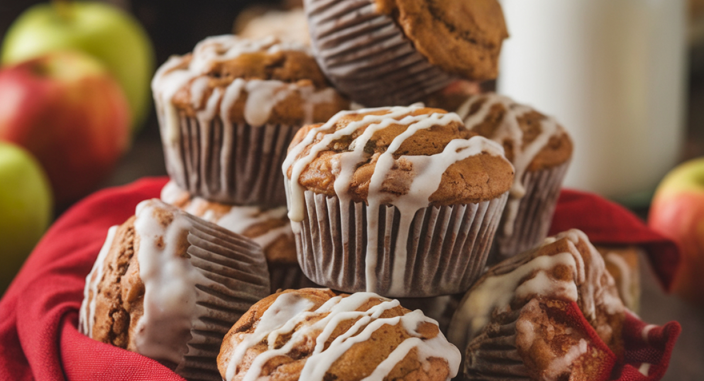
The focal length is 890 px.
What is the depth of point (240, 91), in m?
0.336
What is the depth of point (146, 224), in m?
0.298
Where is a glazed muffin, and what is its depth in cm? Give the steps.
Pixel: (395, 201)
Edges: (289, 198), (503, 203)
Size in the image = √((503 - 289)² + (203 - 198)²) = 214 px
Physical size ≈ 7.0 cm
Depth = focal length × physical size / size in the image = 890 × 7.0 / 214 = 29.1 cm
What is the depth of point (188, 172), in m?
0.361
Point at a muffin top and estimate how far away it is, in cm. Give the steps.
Pixel: (395, 160)
Edges: (287, 158), (511, 166)
Size in the image = √((511 - 287)² + (166 - 158)²) = 224 px
Physical size ≈ 7.3 cm
Depth = focal length × physical size / size in the image = 890 × 7.3 / 224 = 29.0 cm
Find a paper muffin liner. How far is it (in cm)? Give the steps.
Pixel: (426, 245)
Edges: (298, 245), (490, 245)
Size in the image = 490 - 298 = 192 px
Physical size ≈ 6.5 cm
Depth = focal length × physical size / size in the image = 890 × 6.5 / 192 = 30.1 cm
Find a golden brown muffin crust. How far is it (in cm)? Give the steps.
Pixel: (400, 177)
Edges: (291, 145), (513, 173)
Size in the image = √((513 - 291)² + (173 - 145)²) = 224 px
Physical size ≈ 7.2 cm
Depth = focal length × physical size / size in the image = 890 × 7.2 / 224 = 28.6 cm
